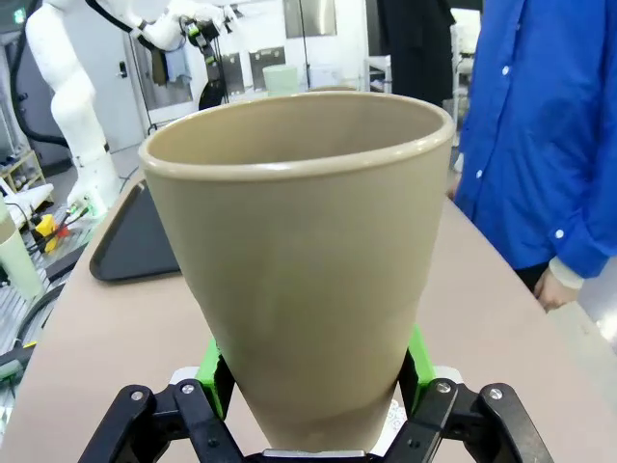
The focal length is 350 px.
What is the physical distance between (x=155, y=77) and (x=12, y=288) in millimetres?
3323

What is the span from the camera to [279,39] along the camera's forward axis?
347.6cm

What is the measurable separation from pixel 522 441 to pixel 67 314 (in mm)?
480

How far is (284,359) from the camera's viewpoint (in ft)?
0.278

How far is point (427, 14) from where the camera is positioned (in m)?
1.769

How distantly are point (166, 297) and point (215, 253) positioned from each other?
1.184 feet

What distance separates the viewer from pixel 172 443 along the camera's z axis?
0.241 meters

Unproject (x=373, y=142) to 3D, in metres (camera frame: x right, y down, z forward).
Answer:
(0.021, -0.033, 0.111)

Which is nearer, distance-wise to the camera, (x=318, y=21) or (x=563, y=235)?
(x=563, y=235)

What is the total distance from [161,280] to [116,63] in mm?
3950

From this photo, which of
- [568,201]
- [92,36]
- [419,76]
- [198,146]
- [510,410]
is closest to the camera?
[510,410]

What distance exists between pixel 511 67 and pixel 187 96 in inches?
152.54

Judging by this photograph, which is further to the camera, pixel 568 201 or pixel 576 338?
pixel 576 338

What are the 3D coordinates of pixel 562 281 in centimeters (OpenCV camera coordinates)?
(42.8, 6.7, 48.8)

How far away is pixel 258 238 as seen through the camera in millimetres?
62

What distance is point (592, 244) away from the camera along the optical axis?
417 millimetres

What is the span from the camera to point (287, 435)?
116 millimetres

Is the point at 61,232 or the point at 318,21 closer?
the point at 61,232

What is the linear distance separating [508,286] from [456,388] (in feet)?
1.012

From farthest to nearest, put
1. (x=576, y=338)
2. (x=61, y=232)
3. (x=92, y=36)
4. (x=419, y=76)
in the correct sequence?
(x=92, y=36) > (x=419, y=76) > (x=576, y=338) > (x=61, y=232)

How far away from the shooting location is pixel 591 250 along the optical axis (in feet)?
1.379

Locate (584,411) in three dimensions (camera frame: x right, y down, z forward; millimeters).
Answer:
(237, 147, 210)

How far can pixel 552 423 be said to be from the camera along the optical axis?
0.691 ft
